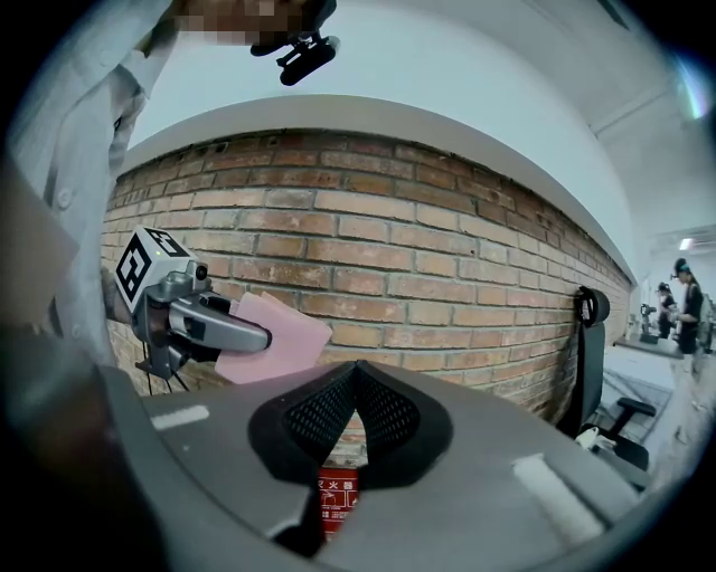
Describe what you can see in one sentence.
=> A gripper with dark, textured fingers is in the foreground, with another gripper holding something flat and pink to the left, a brick wall ahead, and a black chair and people in the background on the right.
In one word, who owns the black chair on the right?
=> Unknown
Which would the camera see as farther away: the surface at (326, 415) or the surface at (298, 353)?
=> The surface at (298, 353)
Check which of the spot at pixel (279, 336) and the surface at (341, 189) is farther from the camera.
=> The surface at (341, 189)
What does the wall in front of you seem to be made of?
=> Bricks and mortar
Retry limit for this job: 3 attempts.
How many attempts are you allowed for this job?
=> I am allowed 3 attempts.
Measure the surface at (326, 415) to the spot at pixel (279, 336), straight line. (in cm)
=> About 10.3 centimetres
